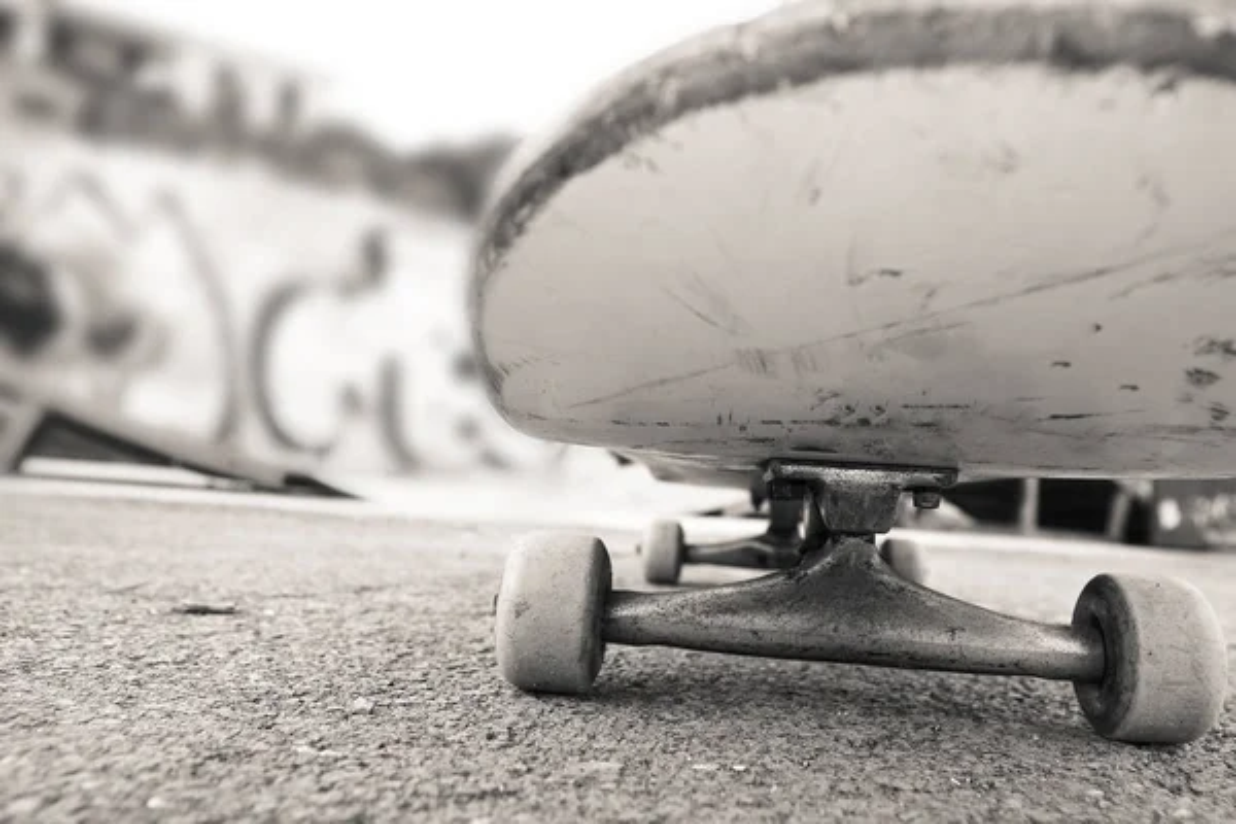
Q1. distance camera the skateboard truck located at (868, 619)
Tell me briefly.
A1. Depth: 0.421 metres.

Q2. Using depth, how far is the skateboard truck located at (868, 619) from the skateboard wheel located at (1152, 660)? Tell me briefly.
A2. 0.079 metres or so.

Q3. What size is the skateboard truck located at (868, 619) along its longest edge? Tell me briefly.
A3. I'd guess 0.212 metres.

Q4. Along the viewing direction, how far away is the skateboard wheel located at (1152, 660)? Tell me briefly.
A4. 0.399 metres or so.

